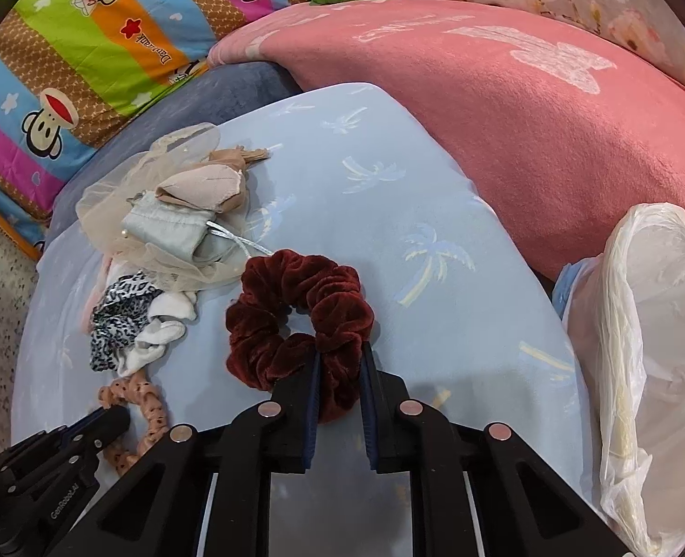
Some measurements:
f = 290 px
1. Check if the pink blanket at (501, 111) is closer to camera than the spot at (365, 476). (yes/no)
No
2. distance from camera to the dark red velvet scrunchie at (292, 308), in centimeters? A rough figure will do.
Around 15 cm
3. Which is more close to camera, the spot at (273, 433) or the spot at (113, 306)?
The spot at (273, 433)
4. depth of the spot at (466, 274)
[centimeters] A rough figure will do.
Around 14 cm
5. Estimate the camera's range to the spot at (260, 237). [centimeters] A rough figure will do.
Around 19 cm
6. I'd like the distance from the camera to the spot at (157, 410). [centimeters] A rough figure will do.
Around 13 cm
